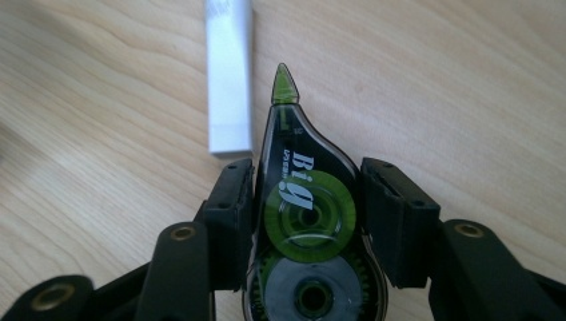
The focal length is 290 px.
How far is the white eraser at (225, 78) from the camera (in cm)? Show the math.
Actual span ~ 2.0 cm
Edge pixels: (207, 78), (251, 78)
Span in pixels = 251 - 207 = 44 px
Depth = focal length * actual span / span in pixels = 290 * 2.0 / 44 = 13.2 cm
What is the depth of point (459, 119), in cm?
14.9
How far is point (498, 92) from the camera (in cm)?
15.2
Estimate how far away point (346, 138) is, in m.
0.15
